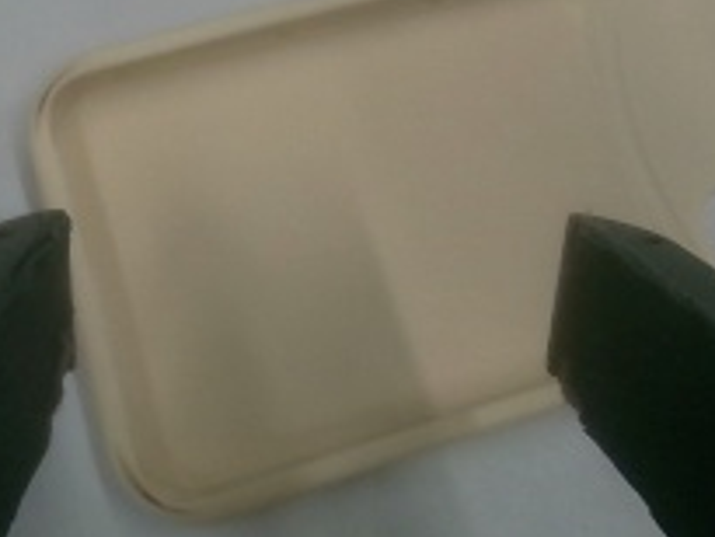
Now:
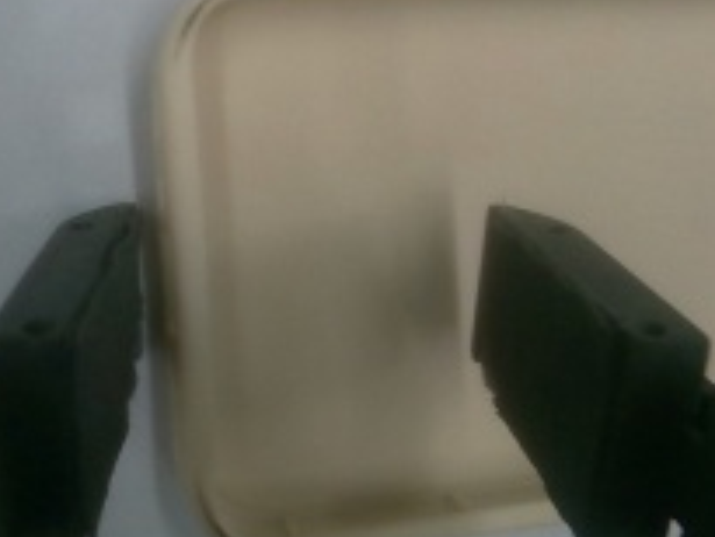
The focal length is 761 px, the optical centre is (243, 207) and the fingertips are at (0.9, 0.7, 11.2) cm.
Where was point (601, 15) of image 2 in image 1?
[373, 39]
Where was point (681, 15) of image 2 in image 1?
[436, 26]
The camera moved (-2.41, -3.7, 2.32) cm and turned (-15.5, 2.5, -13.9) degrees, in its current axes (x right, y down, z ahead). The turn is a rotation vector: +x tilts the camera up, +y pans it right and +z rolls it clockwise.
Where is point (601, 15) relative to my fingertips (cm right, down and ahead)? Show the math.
In image 1: (373, 39)
Lens distortion: small
Without the rotation = (373, 39) rotated by (15.5, -2.5, 13.9) degrees = (416, -155)
Disparity in x = 416 − 601 = -185 px
Pixels from centre = 416 − 243 = 173 px
Depth = (focal length × move right − pixels from centre × move ahead) / disparity = (761 × (-2.41) − 173 × 2.32) / (-185) = (-1834.01 − 401.36) / (-185) = -2235.37 / (-185) = 12.1 cm
Right of the camera = (x − centre x) × depth / focal length = (601 − 243) × 12.1 / 761 = 5.7 cm
Down from the camera = (y − centre y) × depth / focal length = (15 − 207) × 12.1 / 761 = -3.1 cm
From the fingertips = (right, down, depth) − fingertips = (5.7, -3.1, 12.1) − (0.9, 0.7, 11.2) = (4.8, -3.8, 0.9) cm
Between the fingers? no
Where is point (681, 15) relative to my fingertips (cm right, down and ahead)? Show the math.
In image 1: (436, 26)
Lens distortion: small
Without the rotation = (436, 26) rotated by (15.5, -2.5, 13.9) degrees = (486, -151)
Disparity in x = 486 − 681 = -195 px
Pixels from centre = 486 − 243 = 243 px
Depth = (focal length × move right − pixels from centre × move ahead) / disparity = (761 × (-2.41) − 243 × 2.32) / (-195) = (-1834.01 − 563.76) / (-195) = -2397.77 / (-195) = 12.3 cm
Right of the camera = (x − centre x) × depth / focal length = (681 − 243) × 12.3 / 761 = 7.1 cm
Down from the camera = (y − centre y) × depth / focal length = (15 − 207) × 12.3 / 761 = -3.1 cm
From the fingertips = (right, down, depth) − fingertips = (7.1, -3.1, 12.3) − (0.9, 0.7, 11.2) = (6.2, -3.8, 1.1) cm
Between the fingers? no
